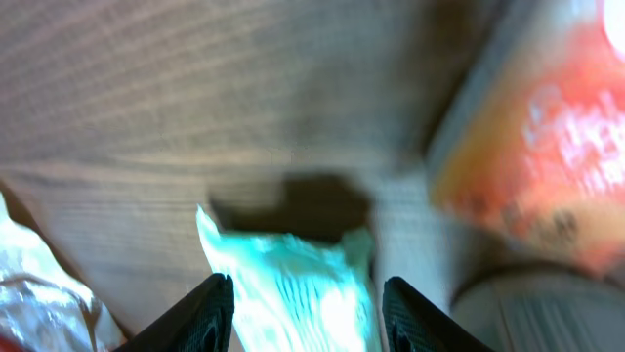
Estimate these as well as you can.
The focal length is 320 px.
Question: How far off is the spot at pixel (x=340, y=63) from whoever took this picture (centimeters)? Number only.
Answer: 10.1

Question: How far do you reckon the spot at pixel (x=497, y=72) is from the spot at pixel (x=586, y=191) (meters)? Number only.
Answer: 0.036

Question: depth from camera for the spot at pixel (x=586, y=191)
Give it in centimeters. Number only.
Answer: 7.5

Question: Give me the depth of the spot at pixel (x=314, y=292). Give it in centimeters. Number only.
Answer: 11.4

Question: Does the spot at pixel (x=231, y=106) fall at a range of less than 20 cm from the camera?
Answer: yes

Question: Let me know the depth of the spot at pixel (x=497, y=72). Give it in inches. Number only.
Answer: 2.8

